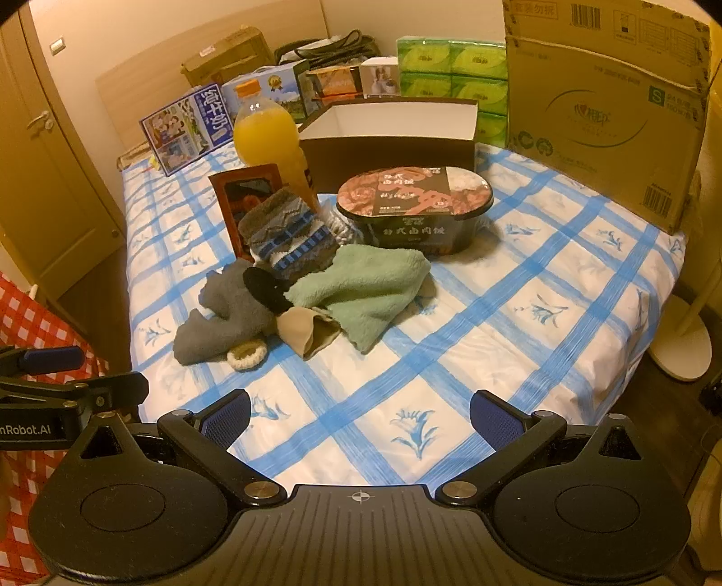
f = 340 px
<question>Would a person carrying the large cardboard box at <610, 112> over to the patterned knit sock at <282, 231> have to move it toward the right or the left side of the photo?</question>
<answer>left</answer>
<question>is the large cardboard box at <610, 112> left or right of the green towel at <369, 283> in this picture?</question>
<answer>right</answer>
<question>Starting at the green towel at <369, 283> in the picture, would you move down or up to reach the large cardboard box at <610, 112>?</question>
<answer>up</answer>
